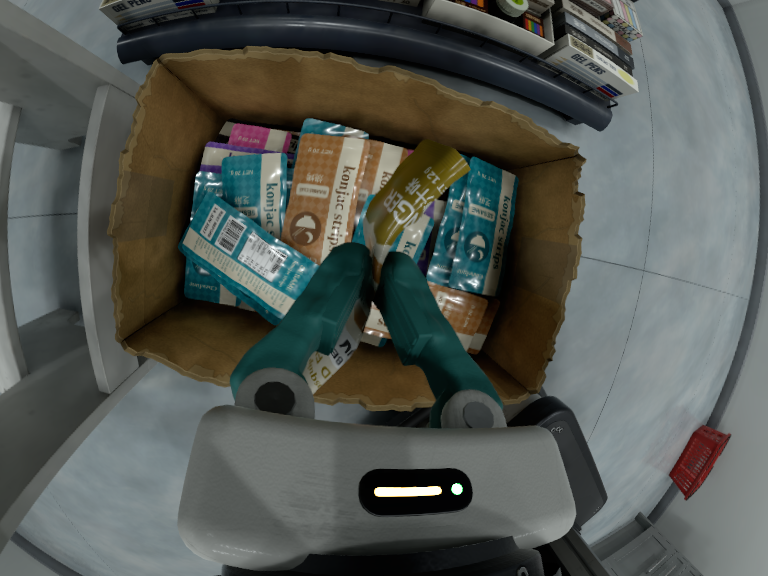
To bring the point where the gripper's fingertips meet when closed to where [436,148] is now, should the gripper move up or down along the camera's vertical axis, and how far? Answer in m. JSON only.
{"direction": "up", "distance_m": 0.044}

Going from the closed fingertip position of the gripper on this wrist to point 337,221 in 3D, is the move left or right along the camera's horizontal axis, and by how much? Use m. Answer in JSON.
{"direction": "left", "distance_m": 0.034}

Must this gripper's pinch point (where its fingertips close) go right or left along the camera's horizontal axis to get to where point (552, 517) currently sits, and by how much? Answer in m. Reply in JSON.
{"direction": "right", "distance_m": 0.036}

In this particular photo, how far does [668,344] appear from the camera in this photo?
2.231 ft

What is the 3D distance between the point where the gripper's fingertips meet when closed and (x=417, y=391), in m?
0.148

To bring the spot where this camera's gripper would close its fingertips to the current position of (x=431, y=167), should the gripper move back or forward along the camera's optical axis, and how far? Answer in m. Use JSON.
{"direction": "back", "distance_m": 0.024}

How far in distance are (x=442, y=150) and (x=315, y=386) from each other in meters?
0.113

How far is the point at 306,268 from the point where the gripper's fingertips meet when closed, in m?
0.150

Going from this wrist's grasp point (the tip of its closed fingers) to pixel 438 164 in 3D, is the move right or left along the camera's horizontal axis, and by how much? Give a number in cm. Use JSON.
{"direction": "right", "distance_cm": 2.4}

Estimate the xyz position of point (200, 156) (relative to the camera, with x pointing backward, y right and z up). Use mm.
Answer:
(-258, -191, 137)

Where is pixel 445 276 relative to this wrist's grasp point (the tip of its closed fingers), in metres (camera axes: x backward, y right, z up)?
(-0.159, 0.063, 0.003)

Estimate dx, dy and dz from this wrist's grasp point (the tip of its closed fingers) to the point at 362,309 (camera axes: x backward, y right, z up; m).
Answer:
(0.006, -0.003, -0.016)

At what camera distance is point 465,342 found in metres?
0.303

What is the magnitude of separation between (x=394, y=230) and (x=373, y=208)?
0.024m

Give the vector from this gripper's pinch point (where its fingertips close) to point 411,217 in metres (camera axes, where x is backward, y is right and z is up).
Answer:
(0.022, 0.015, 0.016)

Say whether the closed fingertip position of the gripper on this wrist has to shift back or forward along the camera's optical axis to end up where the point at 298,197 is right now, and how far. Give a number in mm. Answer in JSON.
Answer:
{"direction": "forward", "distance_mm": 132}

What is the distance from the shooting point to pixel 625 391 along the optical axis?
0.669m

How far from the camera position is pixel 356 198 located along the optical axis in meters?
0.256

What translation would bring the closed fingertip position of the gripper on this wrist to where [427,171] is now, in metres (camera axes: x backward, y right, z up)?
(0.024, 0.020, 0.032)
